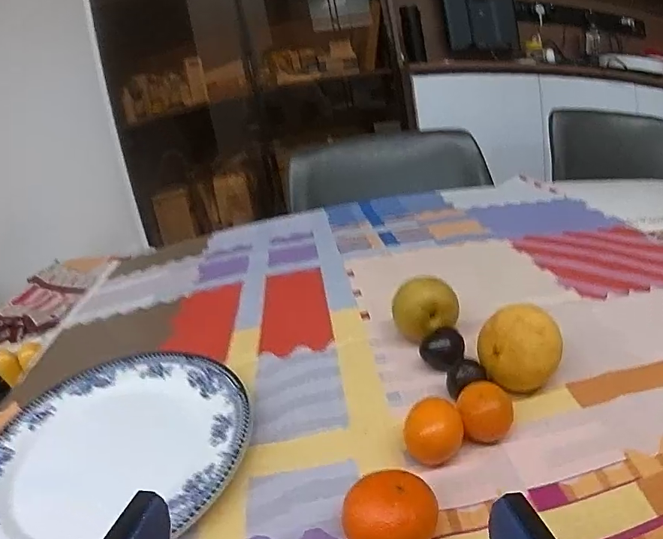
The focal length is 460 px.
1. Could you estimate how far pixel (305, 215) is from the camera?
72.1 centimeters.
2. Pixel (25, 507) or pixel (424, 247), which one's closer?
Pixel (25, 507).
3. Need the farther of pixel (232, 108) and pixel (429, 466) from the camera.
Pixel (232, 108).
4. What's the camera's distance to pixel (71, 46)?
135.4 centimeters.
5. Pixel (232, 108) to pixel (71, 46), how far?
72.8 centimeters.
6. In this image, is pixel (327, 20) over 210 centimeters away from the camera?
No.
7. Find the distance between pixel (424, 247) and pixel (429, 466).
33.0 centimeters.
